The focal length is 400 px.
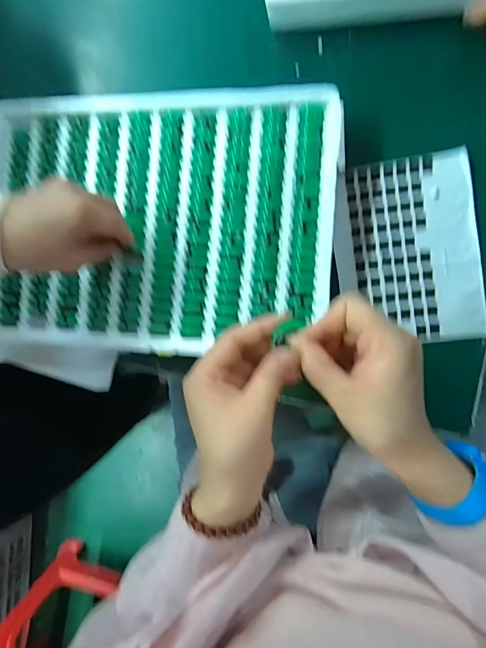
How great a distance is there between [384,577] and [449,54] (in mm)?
466

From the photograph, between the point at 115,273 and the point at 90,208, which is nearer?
the point at 90,208

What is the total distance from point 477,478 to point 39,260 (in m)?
0.36

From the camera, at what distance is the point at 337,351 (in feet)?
1.02

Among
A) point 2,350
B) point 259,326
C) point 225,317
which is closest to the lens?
point 259,326

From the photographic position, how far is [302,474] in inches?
16.21

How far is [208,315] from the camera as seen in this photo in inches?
15.44

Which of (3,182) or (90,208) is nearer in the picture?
(90,208)

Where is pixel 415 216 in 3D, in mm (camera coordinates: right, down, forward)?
(166, -104, 395)

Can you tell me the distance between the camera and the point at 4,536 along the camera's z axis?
46.48 inches

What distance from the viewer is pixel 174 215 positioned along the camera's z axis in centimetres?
40.0

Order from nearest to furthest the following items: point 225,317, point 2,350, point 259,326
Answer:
1. point 259,326
2. point 225,317
3. point 2,350

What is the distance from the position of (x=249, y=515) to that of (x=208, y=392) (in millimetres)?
101

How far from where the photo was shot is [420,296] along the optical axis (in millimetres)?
394

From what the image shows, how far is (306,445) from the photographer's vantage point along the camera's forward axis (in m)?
0.44

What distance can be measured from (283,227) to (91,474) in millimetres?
1178

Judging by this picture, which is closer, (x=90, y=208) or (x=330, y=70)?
(x=90, y=208)

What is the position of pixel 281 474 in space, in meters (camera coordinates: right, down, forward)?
(0.040, 0.156, 0.414)

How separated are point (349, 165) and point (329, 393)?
0.25 m

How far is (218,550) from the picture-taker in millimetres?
286

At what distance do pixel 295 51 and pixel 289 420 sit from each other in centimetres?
39.7

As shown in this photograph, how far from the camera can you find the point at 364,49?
1.348 feet

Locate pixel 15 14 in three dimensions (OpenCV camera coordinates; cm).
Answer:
(-27.8, -37.7, 48.4)
